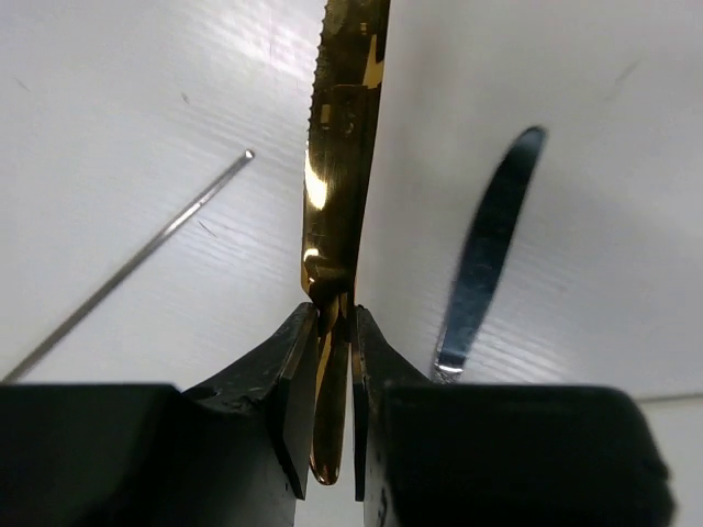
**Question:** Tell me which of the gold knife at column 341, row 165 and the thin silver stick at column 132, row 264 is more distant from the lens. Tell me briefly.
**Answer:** The farther one is the thin silver stick.

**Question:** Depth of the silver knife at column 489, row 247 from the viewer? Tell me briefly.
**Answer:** Around 19.1cm.

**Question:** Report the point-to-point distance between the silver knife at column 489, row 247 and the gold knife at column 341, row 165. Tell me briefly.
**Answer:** approx 9.7cm

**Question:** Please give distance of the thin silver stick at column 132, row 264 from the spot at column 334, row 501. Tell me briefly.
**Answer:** Best guess: 18.5cm.

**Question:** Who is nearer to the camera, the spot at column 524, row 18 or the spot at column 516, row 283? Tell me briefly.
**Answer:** Pretty sure it's the spot at column 524, row 18.

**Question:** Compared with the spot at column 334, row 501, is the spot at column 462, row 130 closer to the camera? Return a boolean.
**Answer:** True

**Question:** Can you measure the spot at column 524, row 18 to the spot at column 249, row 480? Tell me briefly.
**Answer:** Roughly 17.2cm in a straight line.

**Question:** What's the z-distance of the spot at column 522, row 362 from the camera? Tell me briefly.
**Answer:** Approximately 21.4cm.

